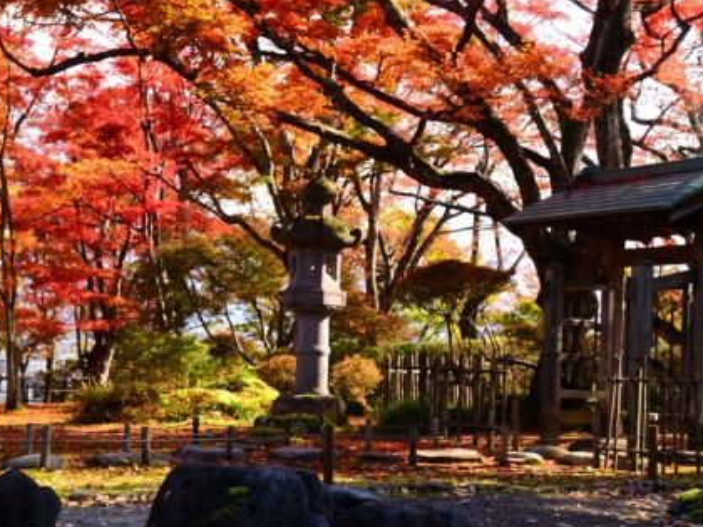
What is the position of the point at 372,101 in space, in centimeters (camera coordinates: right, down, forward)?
(36, -282, 1829)

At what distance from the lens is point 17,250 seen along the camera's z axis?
20800 mm

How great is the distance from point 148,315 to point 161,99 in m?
4.40

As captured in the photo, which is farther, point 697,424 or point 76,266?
point 76,266

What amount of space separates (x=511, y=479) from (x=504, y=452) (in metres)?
1.22

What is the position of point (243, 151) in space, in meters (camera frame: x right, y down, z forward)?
(-1.89, -1.97, 18.47)

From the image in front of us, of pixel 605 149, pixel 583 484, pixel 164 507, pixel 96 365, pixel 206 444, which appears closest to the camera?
pixel 164 507

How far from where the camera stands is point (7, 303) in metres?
20.0

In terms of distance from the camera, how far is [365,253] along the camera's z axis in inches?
876

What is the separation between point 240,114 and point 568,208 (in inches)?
222

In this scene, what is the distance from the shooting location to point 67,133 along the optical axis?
19693 millimetres

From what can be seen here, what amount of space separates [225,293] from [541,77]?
9.24 meters

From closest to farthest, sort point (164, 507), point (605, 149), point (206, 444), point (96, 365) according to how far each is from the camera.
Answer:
point (164, 507)
point (206, 444)
point (605, 149)
point (96, 365)

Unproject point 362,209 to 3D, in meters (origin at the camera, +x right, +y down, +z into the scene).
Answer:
(0.24, -1.20, 23.70)

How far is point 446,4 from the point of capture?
1553 cm

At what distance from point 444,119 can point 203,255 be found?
7.77 meters

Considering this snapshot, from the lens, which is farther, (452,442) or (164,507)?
(452,442)

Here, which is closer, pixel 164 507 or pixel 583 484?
pixel 164 507

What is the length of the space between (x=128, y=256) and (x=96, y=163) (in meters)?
6.07

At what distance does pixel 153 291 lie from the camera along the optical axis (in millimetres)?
21020

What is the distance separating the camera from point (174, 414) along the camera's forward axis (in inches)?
625

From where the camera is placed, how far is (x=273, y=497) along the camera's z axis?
597 cm

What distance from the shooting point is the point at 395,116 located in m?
18.9
